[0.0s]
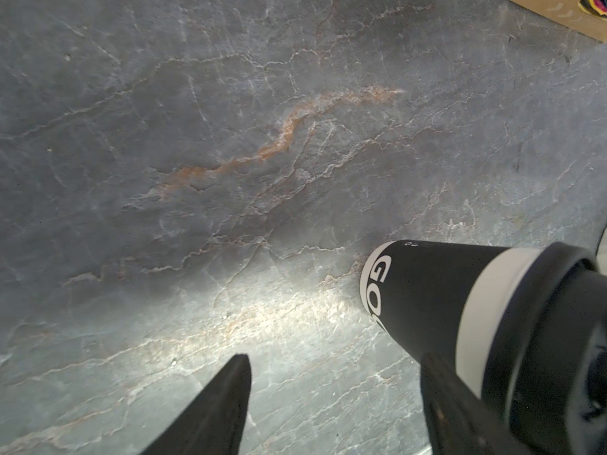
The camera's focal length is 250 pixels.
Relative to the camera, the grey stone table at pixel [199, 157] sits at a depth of 6 inches.
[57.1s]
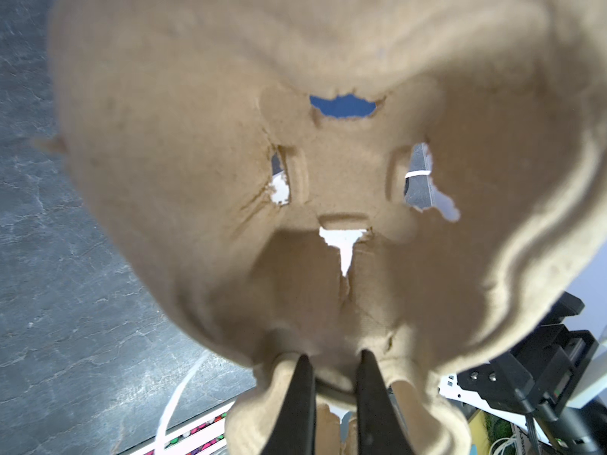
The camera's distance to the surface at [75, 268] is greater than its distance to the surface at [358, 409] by 13 inches.
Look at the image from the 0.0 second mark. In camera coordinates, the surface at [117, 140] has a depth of 5 inches.
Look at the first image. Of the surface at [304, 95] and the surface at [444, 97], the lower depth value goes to the surface at [304, 95].
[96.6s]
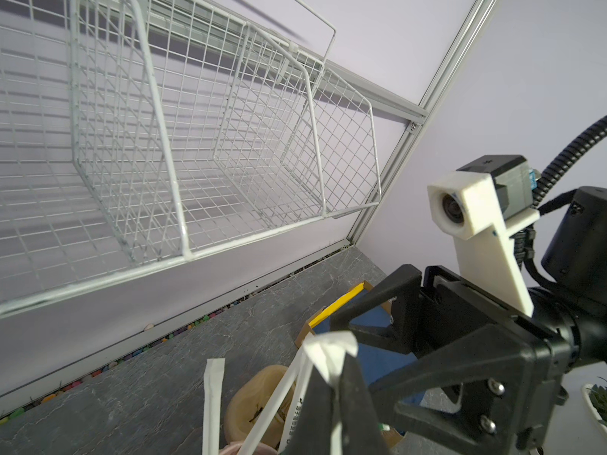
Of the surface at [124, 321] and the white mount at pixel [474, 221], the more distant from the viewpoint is the surface at [124, 321].
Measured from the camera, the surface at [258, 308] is 19 inches away.
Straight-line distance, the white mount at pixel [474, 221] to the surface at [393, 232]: 25 inches.
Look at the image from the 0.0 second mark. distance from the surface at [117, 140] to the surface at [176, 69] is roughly 2 inches
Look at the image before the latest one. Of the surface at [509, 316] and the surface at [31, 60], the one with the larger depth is the surface at [31, 60].
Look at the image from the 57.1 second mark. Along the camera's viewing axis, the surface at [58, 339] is 15 inches out.
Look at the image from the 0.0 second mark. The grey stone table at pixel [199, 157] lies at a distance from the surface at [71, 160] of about 2 inches.
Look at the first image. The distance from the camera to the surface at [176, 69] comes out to 6 inches.
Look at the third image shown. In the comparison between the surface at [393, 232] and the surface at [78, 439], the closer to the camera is the surface at [78, 439].
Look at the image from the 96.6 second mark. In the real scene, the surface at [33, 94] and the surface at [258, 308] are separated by 15 inches, point to point.
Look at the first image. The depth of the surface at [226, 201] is 6 inches.
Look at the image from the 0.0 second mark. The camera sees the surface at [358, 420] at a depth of 8 inches.
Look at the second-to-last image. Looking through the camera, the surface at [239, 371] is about 18 inches away.
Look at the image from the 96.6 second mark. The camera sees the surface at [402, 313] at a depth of 7 inches.
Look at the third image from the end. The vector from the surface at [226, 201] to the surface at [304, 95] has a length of 3 inches.
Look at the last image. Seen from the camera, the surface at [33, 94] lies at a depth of 8 inches.
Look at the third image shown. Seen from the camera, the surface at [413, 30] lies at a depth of 17 inches.
